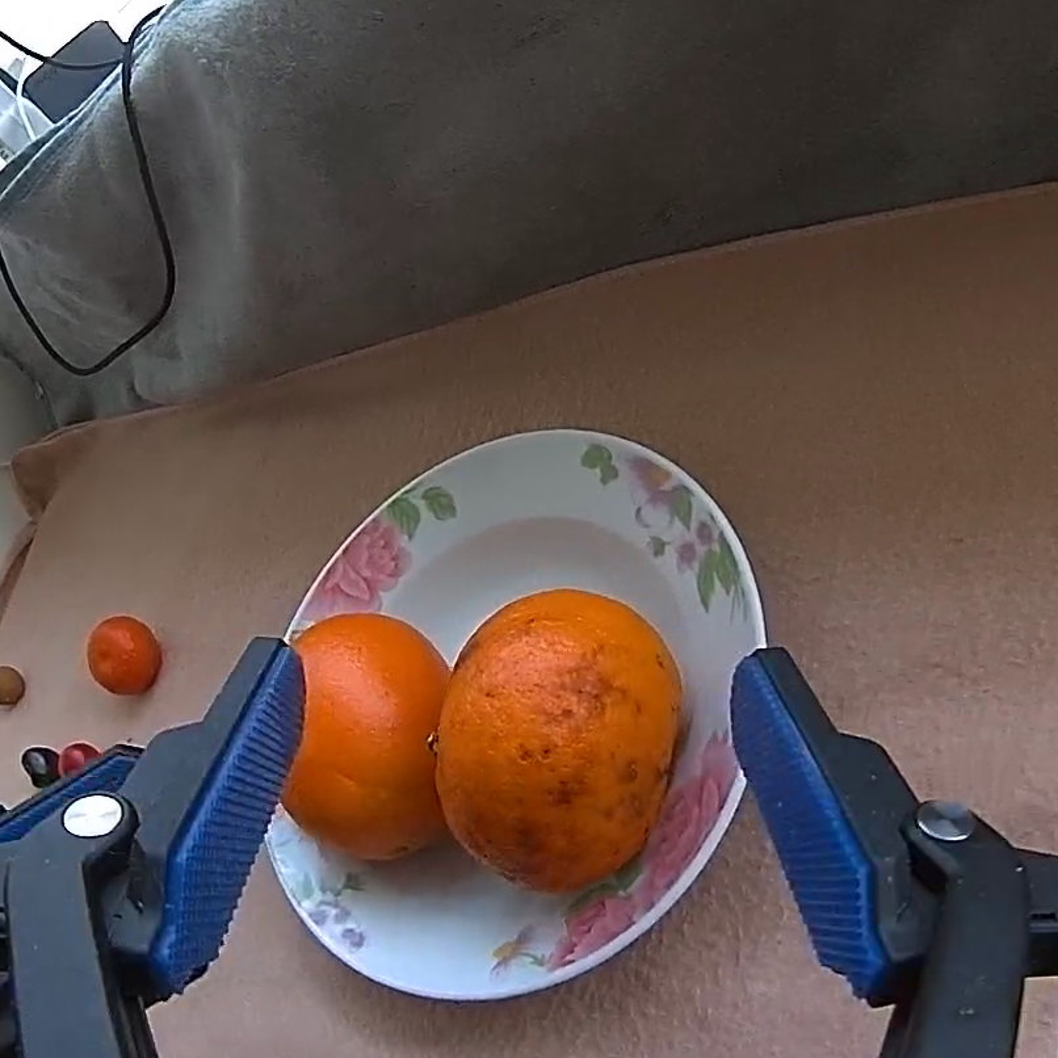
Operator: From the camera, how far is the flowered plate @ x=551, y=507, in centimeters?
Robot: 26.8 centimeters
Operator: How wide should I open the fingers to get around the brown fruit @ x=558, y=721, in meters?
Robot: 0.053 meters
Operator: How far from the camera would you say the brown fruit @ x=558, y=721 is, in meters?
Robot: 0.163 meters
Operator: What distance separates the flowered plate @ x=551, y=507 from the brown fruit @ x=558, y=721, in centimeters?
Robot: 11.1 centimeters
